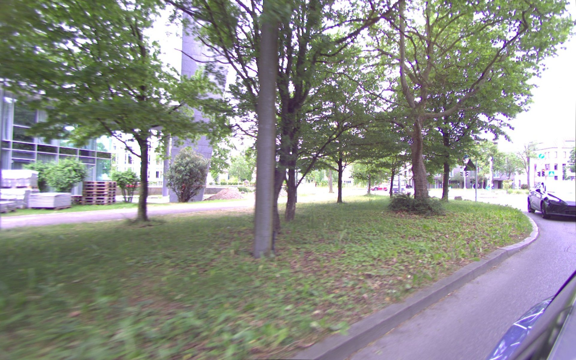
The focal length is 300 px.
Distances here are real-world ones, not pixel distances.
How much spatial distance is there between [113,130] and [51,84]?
83.6 inches

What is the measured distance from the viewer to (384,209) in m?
13.2

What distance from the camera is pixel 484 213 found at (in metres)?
11.0

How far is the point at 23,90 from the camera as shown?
6845mm

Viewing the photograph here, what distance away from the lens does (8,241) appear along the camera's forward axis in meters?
6.02

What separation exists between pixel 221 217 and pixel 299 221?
3.00 meters

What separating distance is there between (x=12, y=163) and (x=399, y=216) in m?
21.7

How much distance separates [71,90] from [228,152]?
1064 inches

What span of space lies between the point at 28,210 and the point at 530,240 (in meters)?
16.8

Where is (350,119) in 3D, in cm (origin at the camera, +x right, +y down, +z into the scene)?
(225, -185, 1002)

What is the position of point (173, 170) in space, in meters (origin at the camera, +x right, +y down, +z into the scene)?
(-6.79, -0.35, 18.28)

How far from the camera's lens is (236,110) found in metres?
6.76

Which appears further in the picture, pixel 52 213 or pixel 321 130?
pixel 321 130

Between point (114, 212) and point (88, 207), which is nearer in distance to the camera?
point (114, 212)

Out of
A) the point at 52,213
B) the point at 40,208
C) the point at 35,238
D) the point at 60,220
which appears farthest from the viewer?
the point at 40,208

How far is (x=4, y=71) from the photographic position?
475 cm

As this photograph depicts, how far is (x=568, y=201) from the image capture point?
36.7 ft

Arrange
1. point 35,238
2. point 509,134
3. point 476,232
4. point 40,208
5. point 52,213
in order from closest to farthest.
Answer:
1. point 35,238
2. point 476,232
3. point 52,213
4. point 40,208
5. point 509,134

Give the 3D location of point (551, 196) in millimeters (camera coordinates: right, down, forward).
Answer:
(10553, 773, 11767)

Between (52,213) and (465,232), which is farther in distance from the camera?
(52,213)

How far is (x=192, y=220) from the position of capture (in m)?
9.99

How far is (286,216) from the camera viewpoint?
983cm

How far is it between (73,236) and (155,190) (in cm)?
2992
